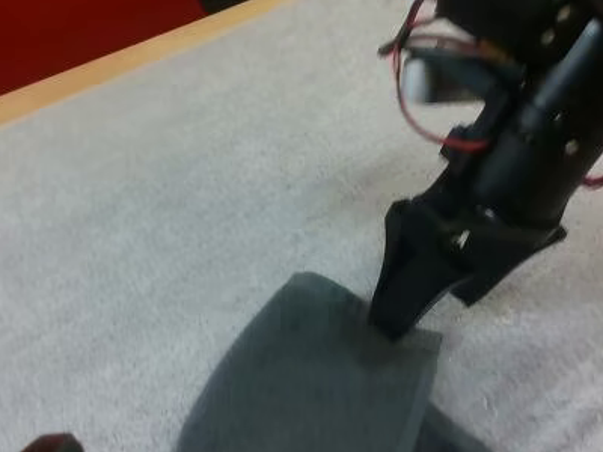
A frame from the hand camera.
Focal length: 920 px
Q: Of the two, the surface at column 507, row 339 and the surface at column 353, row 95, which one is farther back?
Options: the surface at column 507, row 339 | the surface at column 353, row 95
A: the surface at column 353, row 95
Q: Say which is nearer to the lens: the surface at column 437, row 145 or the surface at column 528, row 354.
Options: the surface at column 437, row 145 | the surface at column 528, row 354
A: the surface at column 528, row 354
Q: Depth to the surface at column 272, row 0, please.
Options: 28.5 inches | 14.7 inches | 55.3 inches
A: 28.5 inches
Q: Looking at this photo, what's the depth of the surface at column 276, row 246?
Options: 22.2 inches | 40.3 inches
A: 22.2 inches
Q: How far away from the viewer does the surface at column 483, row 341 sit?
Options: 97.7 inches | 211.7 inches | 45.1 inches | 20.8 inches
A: 20.8 inches
